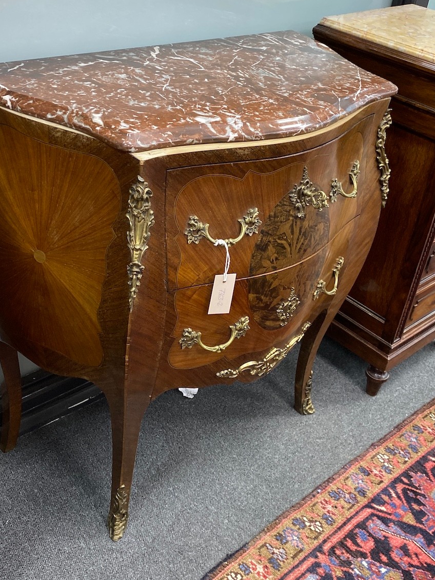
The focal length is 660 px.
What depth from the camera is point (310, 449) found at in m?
1.67

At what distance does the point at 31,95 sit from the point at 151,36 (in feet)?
1.55

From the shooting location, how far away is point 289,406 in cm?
181

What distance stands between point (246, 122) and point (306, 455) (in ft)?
3.07

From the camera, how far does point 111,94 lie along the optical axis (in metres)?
1.06

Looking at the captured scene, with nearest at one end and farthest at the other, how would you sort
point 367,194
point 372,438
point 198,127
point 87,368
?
1. point 198,127
2. point 87,368
3. point 367,194
4. point 372,438

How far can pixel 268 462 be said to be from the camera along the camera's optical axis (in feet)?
5.32

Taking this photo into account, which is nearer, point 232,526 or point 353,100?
point 353,100

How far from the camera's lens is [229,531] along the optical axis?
4.74ft

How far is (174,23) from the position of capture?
1.42 m

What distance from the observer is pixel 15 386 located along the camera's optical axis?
1452mm

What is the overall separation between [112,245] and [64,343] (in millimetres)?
254

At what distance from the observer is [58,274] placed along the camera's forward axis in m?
1.10

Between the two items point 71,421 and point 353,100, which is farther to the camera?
point 71,421

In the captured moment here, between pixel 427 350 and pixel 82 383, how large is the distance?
1.10m

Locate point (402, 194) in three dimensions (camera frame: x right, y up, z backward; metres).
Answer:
(0.46, 0.23, -1.61)

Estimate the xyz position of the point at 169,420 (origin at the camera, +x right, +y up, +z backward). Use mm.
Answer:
(-125, -336, -1701)

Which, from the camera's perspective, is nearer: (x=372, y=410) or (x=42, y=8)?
(x=42, y=8)

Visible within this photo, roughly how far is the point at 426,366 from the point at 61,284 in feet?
4.31

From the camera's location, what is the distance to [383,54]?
1506mm

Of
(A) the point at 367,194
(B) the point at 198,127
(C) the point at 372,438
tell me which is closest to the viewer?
(B) the point at 198,127

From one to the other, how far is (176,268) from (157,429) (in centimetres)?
71

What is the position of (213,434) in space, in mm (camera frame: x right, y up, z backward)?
(-11, -366, -1675)
